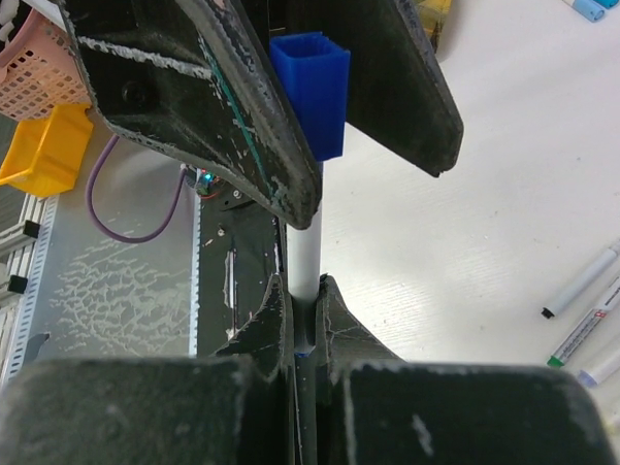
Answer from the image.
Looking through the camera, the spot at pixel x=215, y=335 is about 456 millimeters away.
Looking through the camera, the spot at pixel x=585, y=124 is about 355 millimeters away.
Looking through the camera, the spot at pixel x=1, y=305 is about 705 millimeters away.
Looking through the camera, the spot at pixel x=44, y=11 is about 374 millimeters away.
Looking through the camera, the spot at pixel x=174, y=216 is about 570 millimeters away.
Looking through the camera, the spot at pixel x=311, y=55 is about 81 millimeters away.
